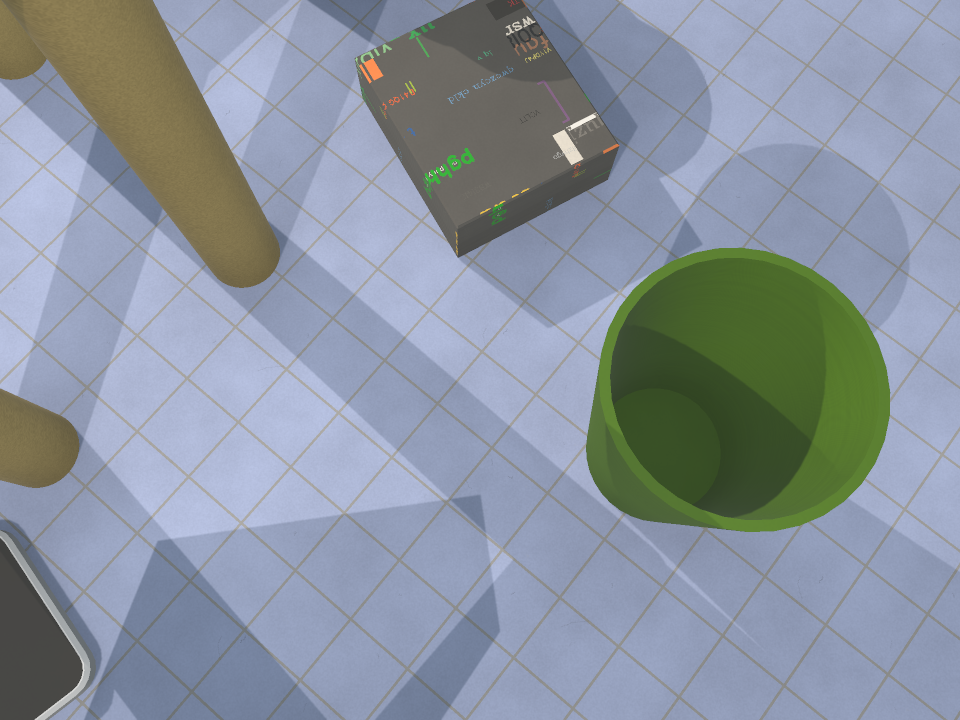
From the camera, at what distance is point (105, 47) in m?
0.205

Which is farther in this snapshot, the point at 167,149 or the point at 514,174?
the point at 514,174

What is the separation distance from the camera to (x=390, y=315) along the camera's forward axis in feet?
1.172

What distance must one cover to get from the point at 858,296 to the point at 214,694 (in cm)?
29.3

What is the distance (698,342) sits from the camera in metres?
0.302

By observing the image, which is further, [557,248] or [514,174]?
[557,248]

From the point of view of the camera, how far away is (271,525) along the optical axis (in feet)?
1.099

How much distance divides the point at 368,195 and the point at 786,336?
18.3 cm

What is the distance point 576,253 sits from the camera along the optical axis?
0.366 metres

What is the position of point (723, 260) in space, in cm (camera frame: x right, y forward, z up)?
(6.8, 24.6, 2.8)

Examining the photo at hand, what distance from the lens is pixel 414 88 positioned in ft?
1.144

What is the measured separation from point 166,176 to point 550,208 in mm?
161

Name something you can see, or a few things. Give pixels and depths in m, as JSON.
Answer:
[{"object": "cup", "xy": [736, 395], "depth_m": 0.317}]

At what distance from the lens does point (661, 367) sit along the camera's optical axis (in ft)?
1.067

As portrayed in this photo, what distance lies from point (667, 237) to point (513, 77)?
9.0 centimetres

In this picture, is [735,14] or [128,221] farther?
[735,14]

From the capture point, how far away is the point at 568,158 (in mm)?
342

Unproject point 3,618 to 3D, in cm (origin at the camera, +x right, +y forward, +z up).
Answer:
(-17.0, 31.7, -9.2)
